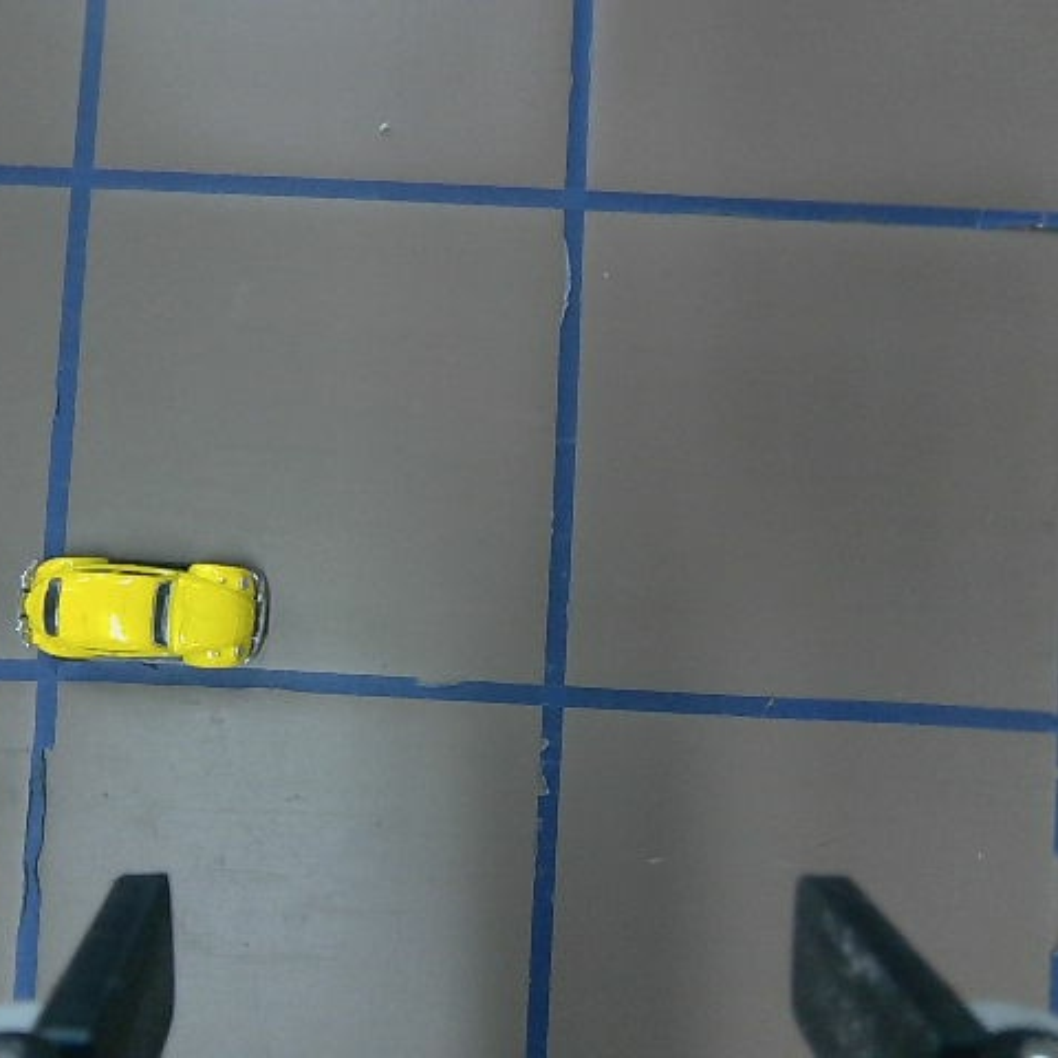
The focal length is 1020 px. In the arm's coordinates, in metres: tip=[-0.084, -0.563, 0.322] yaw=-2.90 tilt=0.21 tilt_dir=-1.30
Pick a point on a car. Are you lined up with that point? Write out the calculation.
Car: at (144, 611)
Going straight down, the gripper lands at: (434, 722)
Error right in the picture ≈ -0.128 m
Error up in the picture ≈ 0.054 m
Picture right, in the arm's axes = (cos(yaw), sin(yaw)) = (cos(-2.90), sin(-2.90)) = (-0.971, -0.239)
Picture up, in the arm's axes = (-sin(yaw), cos(yaw)) = (0.239, -0.971)
Move = error right · picture right + error up · picture up = -0.128 · (-0.971, -0.239) + 0.054 · (0.239, -0.971) = (0.137, -0.022) m
New position = tip + move = (-0.084, -0.563) + (0.137, -0.022) = (0.053, -0.585) m
Distance to move = √(0.137² + (-0.022)²) = 0.139 m
Lined up (within 0.02 m)? 0.139 ≥ 0.02, so no
